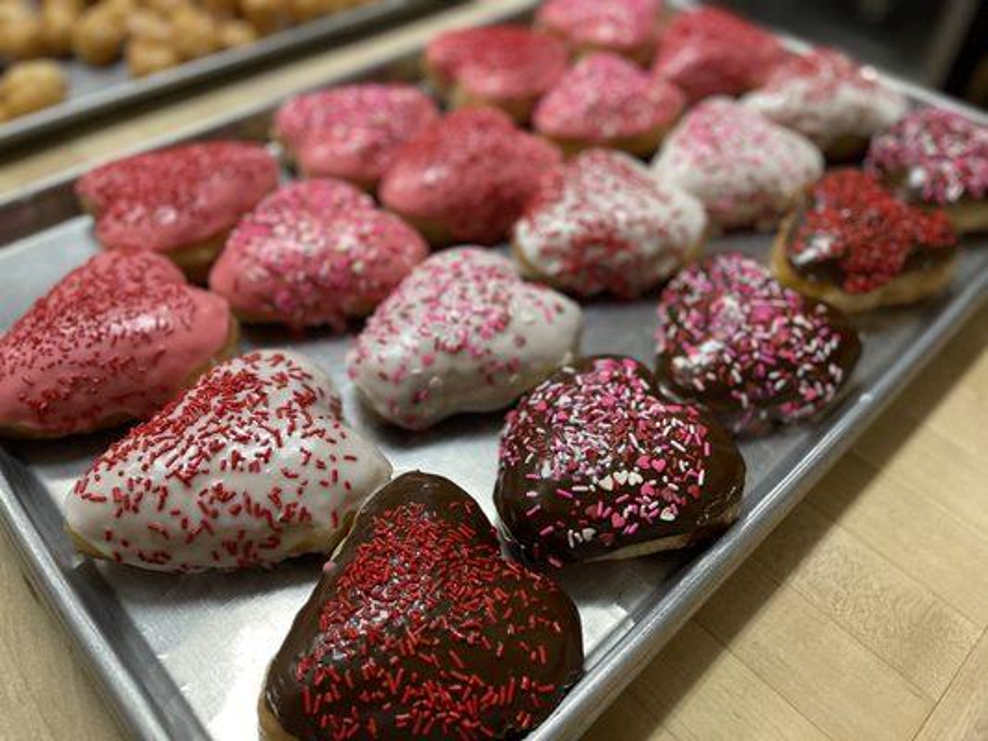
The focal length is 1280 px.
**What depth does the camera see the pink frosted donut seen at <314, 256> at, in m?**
0.517 metres

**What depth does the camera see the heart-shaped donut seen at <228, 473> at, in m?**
0.433 metres

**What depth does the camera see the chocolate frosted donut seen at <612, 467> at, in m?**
0.440 metres

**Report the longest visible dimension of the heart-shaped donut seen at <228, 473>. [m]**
0.102 metres

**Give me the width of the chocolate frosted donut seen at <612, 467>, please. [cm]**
8.4 centimetres

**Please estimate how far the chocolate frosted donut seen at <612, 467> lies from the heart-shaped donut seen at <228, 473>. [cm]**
13.0 centimetres

